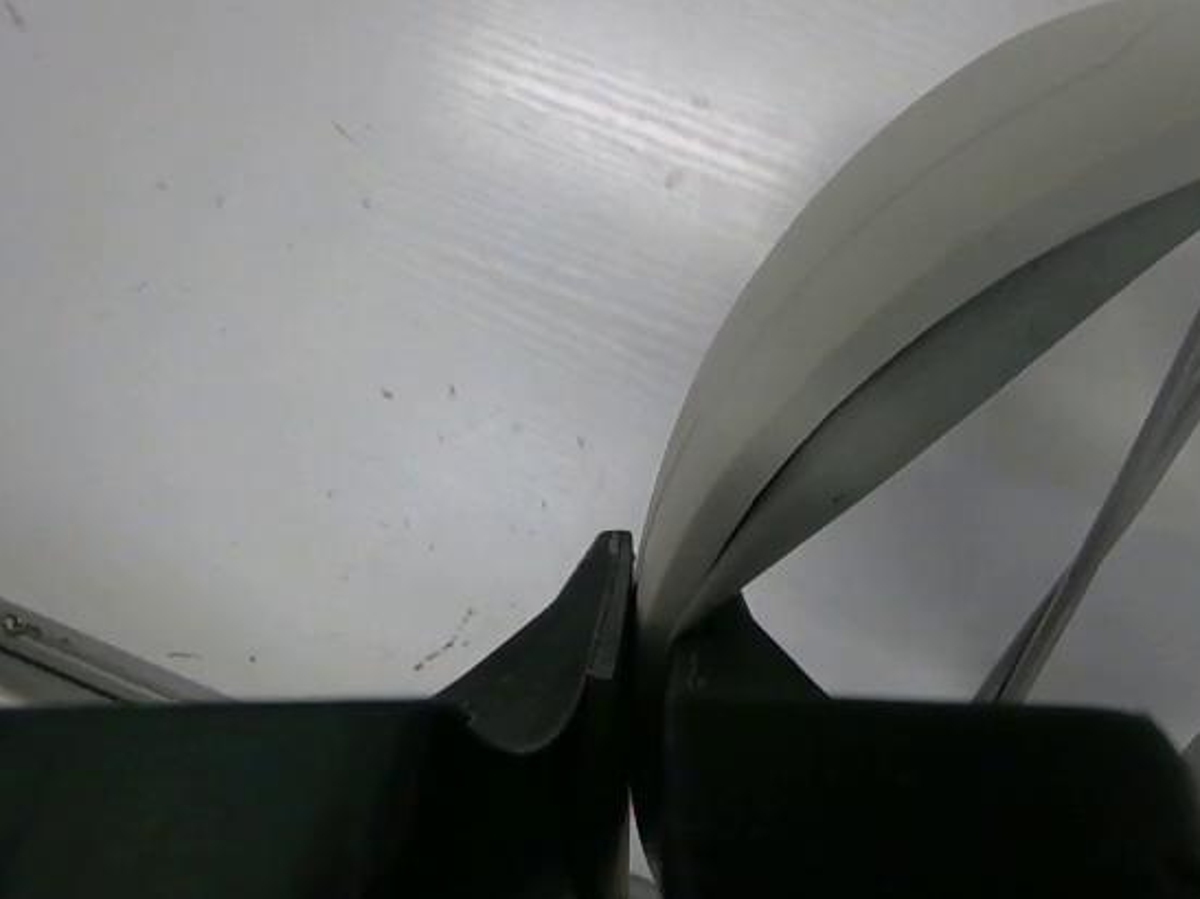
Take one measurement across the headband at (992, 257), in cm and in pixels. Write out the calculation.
Real span ~ 3.1 cm
Edge pixels: (894, 120), (1053, 343)
Span in pixels = sqrt((1053 - 894)**2 + (343 - 120)**2) = 274 px
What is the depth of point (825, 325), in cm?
9.0
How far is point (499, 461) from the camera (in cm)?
32.2
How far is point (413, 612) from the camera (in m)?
0.347
